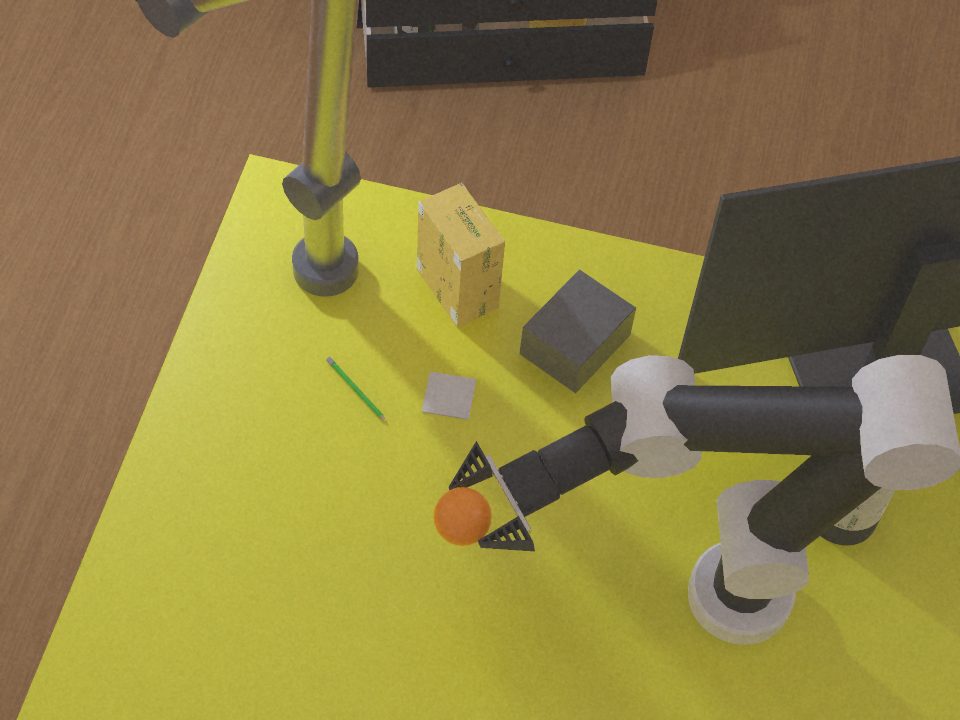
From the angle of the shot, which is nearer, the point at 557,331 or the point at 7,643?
the point at 557,331

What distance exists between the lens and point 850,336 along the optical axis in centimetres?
217.5

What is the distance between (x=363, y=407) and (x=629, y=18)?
1.538 metres

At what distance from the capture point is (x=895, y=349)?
2174 mm

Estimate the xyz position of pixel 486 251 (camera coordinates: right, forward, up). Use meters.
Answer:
(0.008, 2.167, 0.134)

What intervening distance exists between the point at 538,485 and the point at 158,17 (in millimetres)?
646

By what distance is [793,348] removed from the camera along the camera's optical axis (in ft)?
7.110

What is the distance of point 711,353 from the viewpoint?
83.86 inches

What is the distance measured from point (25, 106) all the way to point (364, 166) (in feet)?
2.150

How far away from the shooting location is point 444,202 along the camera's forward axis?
2201 mm

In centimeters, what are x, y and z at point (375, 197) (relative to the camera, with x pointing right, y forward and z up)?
(-14.2, 238.6, 22.1)

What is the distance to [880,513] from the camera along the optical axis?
82.03 inches

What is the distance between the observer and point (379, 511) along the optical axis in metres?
2.128

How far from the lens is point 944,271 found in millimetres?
2042

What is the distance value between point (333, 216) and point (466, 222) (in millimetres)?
166

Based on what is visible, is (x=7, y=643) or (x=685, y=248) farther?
(x=685, y=248)

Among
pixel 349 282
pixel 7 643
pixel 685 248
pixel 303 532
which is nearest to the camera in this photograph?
pixel 303 532
